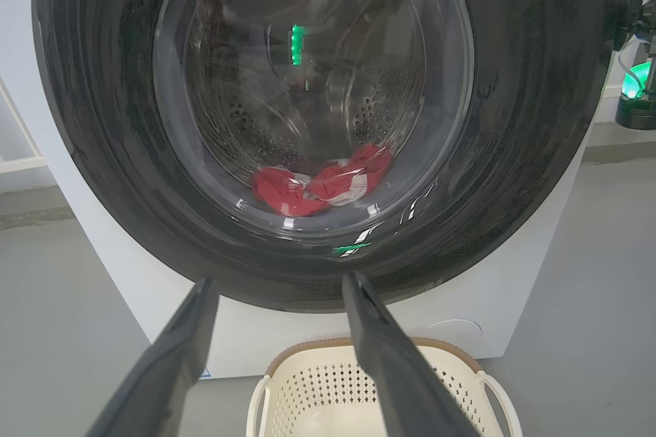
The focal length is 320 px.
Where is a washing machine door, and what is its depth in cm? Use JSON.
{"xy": [524, 162], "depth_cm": 27.7}
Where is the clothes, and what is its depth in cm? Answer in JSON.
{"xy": [324, 185], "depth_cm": 41.2}
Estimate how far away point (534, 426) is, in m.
0.43
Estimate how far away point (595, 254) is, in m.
0.69
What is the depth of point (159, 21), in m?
0.27
